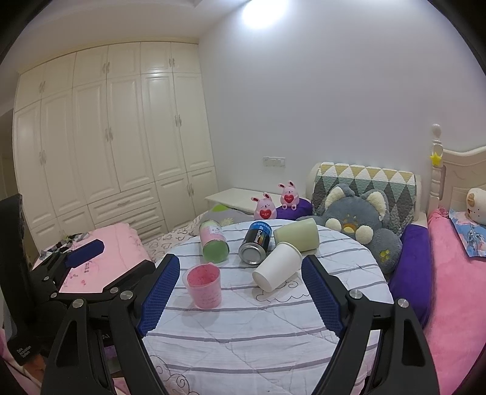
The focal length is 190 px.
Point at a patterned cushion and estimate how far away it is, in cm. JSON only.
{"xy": [397, 184], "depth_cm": 75.4}
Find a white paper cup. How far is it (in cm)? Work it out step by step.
Location: (282, 263)
Endpoints: (260, 288), (296, 248)
Span in the image = sqrt((296 - 260)**2 + (288 - 248)**2) = 54 px
Actual span ~ 10.5 cm
Distance = focal length * actual span / span in the image = 190 * 10.5 / 54 = 36.9 cm
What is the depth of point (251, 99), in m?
1.547
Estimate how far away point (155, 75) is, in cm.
159.5
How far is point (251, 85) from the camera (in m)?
1.470
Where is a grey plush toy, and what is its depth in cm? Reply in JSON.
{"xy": [361, 217], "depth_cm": 79.5}
